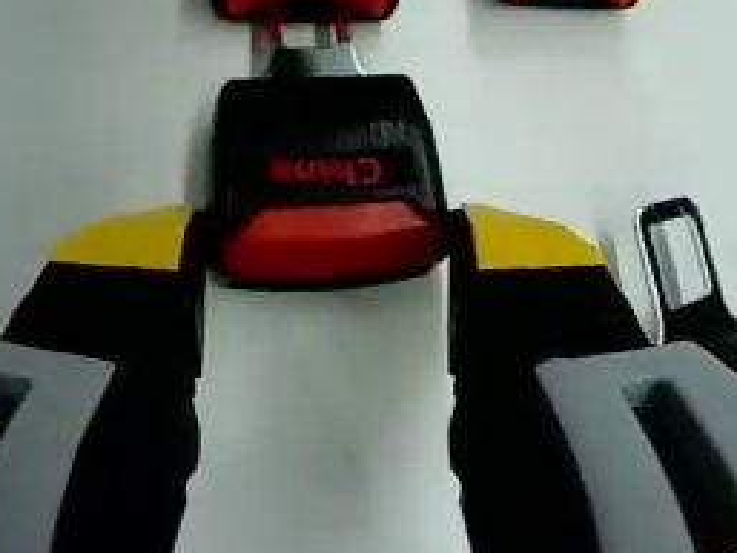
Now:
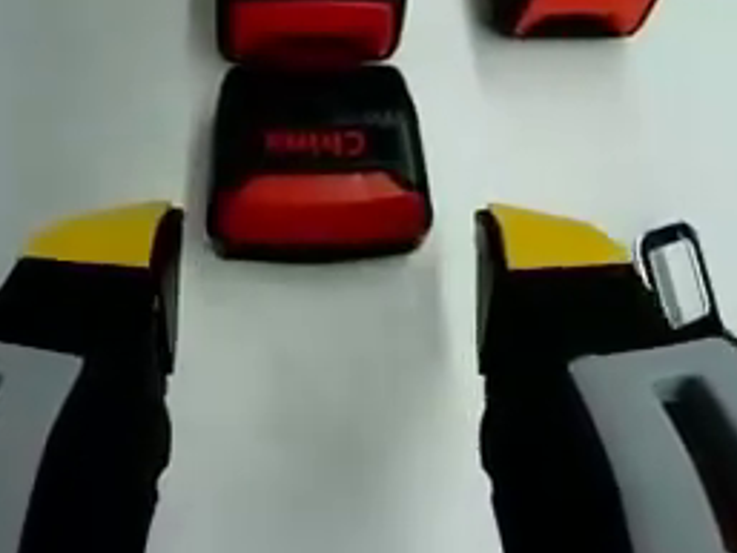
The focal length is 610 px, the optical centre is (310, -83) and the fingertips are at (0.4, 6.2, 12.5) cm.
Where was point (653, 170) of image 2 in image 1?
[650, 143]
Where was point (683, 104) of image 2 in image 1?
[682, 79]
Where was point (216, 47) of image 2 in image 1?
[210, 3]
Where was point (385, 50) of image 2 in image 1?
[384, 7]
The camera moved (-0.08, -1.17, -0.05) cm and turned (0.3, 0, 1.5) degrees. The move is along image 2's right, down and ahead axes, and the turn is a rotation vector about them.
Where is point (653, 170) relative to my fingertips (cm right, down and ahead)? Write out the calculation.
Same point in image 1: (650, 143)
Lens distortion: too large to triangulate
Estimated depth ~ 15.6 cm
Right of the camera ~ 10.7 cm
Down from the camera ~ 7.9 cm
From the fingertips = (right, down, depth) - fingertips = (10.7, 7.9, 15.6) - (0.4, 6.2, 12.5) = (10.3, 1.7, 3.1) cm
Between the fingers? no
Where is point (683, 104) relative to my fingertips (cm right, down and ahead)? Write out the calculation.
Same point in image 1: (682, 79)
Lens distortion: too large to triangulate
Estimated depth ~ 17.1 cm
Right of the camera ~ 12.6 cm
Down from the camera ~ 6.3 cm
From the fingertips = (right, down, depth) - fingertips = (12.6, 6.3, 17.1) - (0.4, 6.2, 12.5) = (12.2, 0.1, 4.6) cm
Between the fingers? no
